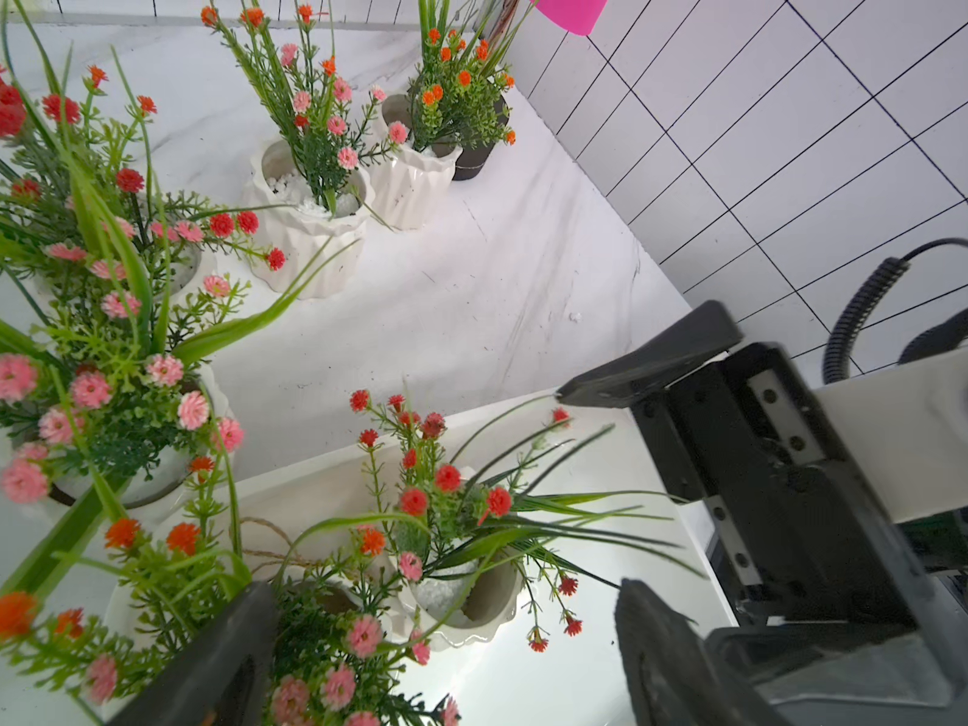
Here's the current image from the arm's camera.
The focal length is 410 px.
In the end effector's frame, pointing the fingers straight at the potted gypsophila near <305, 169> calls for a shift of 83 millimeters left and 75 millimeters up.
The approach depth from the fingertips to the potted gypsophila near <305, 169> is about 227 millimeters.
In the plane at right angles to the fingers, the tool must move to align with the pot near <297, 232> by 92 millimeters left and 39 millimeters up.
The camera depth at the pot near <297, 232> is 275 millimeters.
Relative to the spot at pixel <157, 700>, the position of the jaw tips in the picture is higher.
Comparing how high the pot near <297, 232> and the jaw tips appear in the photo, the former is higher.
